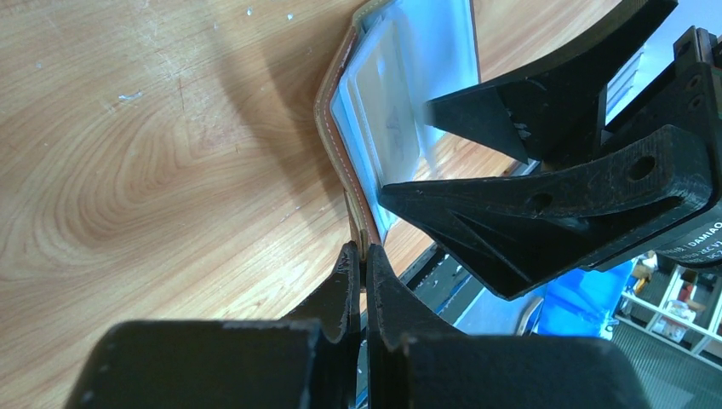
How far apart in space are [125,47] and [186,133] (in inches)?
1.29

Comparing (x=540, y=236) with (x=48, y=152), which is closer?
(x=48, y=152)

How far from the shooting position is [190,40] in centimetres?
12.6

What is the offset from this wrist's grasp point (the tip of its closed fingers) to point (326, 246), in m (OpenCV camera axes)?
(-0.023, 0.005, 0.068)

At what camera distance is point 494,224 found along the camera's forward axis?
0.157 m

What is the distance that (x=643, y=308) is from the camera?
12.632 feet

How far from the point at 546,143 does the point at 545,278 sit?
0.286 ft

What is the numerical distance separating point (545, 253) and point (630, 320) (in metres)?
4.924

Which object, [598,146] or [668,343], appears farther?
[668,343]

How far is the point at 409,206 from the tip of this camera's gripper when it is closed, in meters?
0.035

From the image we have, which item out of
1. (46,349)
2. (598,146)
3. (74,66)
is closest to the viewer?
(74,66)

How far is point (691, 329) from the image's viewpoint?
375.8cm

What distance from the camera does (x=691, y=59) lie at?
0.128 m

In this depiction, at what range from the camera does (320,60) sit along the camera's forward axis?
0.546ft

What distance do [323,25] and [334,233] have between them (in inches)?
4.34

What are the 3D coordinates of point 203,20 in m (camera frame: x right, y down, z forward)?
(-0.057, -0.065, 0.126)

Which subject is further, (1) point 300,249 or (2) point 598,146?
(1) point 300,249

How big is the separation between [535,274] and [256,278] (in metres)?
0.132

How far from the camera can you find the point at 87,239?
126 mm

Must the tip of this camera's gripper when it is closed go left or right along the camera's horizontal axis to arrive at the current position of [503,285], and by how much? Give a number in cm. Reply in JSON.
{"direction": "right", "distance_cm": 6.4}

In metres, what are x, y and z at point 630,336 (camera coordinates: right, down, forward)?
(2.867, 1.405, 3.971)

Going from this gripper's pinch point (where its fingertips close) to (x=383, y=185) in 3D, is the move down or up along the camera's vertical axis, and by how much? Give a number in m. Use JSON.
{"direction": "up", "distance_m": 0.029}

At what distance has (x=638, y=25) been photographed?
0.473 ft

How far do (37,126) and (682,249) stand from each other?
226mm

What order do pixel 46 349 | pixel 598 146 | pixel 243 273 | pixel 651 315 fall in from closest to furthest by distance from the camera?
pixel 46 349 < pixel 598 146 < pixel 243 273 < pixel 651 315

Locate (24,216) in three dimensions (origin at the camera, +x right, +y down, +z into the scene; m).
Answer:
(-0.105, 0.003, 0.111)

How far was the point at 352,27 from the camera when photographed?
0.168m
